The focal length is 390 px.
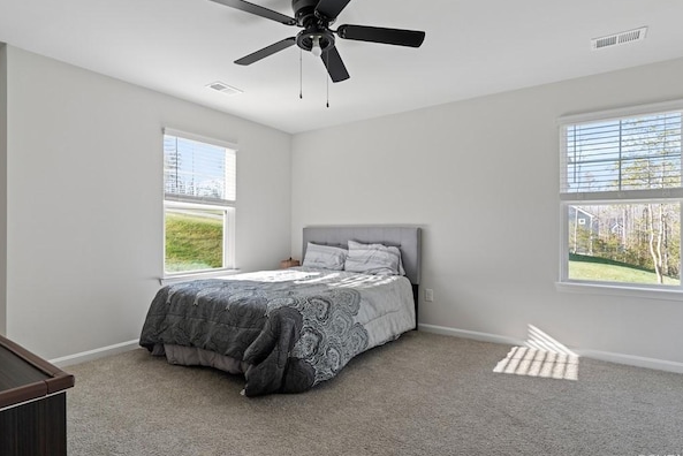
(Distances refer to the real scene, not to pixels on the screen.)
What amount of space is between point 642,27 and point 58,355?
5.03m

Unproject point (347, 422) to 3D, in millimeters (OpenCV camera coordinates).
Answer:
(33, 1139, 2268)

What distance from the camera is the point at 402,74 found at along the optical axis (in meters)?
3.46

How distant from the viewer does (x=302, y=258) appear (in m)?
5.34

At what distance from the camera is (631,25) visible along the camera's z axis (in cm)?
265

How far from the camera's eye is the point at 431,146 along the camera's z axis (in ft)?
14.3

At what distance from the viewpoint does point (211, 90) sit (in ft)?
12.6

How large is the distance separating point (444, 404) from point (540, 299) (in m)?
1.78

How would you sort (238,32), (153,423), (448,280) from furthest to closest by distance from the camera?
1. (448,280)
2. (238,32)
3. (153,423)

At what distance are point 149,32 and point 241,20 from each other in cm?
70

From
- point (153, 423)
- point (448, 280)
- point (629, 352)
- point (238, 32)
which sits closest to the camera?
point (153, 423)

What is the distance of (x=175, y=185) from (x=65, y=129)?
42.8 inches

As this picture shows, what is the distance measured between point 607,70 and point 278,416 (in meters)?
3.83

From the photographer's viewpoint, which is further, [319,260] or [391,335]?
[319,260]

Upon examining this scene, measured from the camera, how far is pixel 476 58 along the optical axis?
314 cm

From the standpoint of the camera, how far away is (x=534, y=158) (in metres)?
3.74

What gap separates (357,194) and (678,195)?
3.09 m

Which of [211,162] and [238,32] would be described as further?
[211,162]

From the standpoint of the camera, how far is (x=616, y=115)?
11.0ft

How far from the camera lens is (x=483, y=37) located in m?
2.79

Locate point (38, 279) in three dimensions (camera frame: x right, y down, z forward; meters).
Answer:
(-2.41, 0.41, 3.06)

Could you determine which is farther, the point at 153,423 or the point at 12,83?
the point at 12,83

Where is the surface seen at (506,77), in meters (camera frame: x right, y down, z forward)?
(1.51, -1.38, 3.55)
